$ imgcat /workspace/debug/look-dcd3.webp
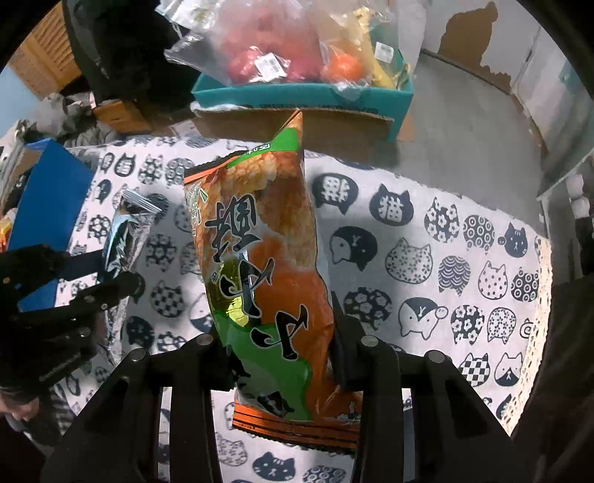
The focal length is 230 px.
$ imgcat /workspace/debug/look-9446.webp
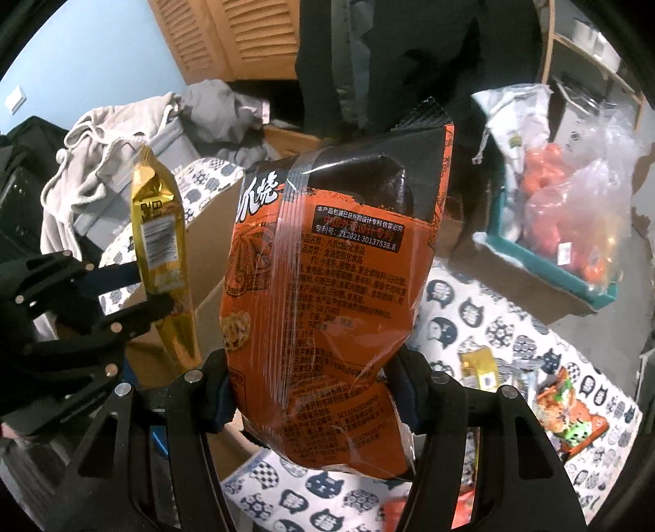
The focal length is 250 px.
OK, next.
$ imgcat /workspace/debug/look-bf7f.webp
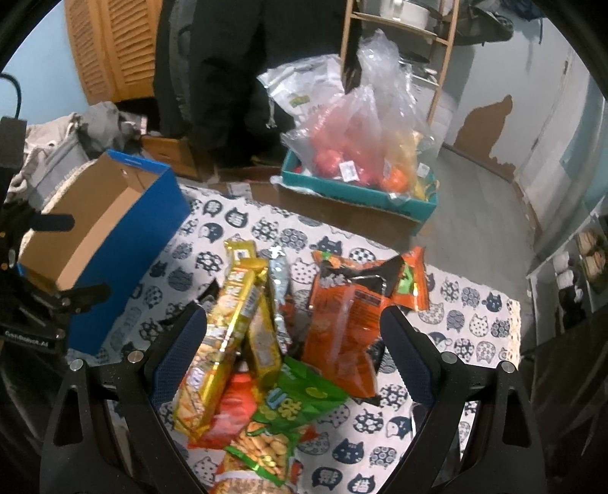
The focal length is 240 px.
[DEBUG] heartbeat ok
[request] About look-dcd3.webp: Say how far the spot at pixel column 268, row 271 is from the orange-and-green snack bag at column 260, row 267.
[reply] Roughly 0.3 cm
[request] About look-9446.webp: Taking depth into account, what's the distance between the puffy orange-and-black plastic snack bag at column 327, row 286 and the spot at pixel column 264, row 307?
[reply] Roughly 2.1 cm
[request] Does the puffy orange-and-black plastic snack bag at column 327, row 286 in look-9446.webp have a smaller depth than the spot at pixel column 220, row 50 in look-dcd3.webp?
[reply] Yes
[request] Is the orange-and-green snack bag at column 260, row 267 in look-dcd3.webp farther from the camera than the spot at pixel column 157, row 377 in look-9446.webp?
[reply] No
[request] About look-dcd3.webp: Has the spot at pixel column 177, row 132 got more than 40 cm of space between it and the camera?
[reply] Yes
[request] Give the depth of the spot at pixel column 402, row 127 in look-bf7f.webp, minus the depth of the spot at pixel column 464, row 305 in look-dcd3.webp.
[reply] 23.2 cm
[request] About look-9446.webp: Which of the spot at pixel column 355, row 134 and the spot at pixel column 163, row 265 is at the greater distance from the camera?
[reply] The spot at pixel column 355, row 134
